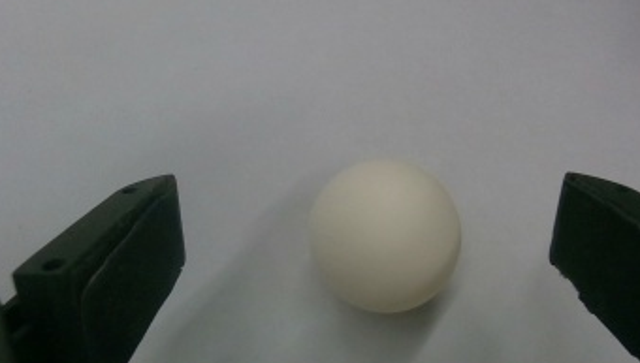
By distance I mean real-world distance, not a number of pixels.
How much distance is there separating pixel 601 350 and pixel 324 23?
173mm

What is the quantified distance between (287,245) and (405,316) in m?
0.042

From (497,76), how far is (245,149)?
0.411 ft

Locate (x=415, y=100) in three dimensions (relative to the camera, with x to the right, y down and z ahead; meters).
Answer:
(0.041, -0.035, 0.176)

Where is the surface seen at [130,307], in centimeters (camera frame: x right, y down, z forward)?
(-3.3, 2.2, 7.3)

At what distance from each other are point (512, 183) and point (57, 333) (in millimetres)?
147

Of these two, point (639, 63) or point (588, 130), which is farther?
point (639, 63)

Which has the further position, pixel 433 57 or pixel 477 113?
pixel 433 57

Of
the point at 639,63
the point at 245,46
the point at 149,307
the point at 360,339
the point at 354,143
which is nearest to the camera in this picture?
the point at 149,307

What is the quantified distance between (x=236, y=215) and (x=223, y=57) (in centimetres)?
8.2

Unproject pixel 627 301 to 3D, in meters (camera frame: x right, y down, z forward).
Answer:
(0.050, 0.020, 0.066)

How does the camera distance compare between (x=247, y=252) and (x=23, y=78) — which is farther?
(x=23, y=78)

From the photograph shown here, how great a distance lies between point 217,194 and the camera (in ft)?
0.456

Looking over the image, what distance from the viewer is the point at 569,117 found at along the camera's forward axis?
18.0 cm

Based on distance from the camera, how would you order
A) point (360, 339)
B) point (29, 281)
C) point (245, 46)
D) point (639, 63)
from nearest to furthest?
point (29, 281) < point (360, 339) < point (245, 46) < point (639, 63)

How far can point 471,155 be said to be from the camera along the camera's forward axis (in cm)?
16.1

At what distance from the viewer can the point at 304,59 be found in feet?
0.605

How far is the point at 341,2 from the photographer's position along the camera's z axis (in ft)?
0.704

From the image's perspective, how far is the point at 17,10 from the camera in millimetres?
184

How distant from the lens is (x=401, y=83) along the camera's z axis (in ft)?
0.595

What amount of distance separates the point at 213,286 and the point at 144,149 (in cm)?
5.9

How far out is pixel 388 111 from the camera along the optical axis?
0.170m

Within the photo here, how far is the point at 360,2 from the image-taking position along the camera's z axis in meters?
0.217
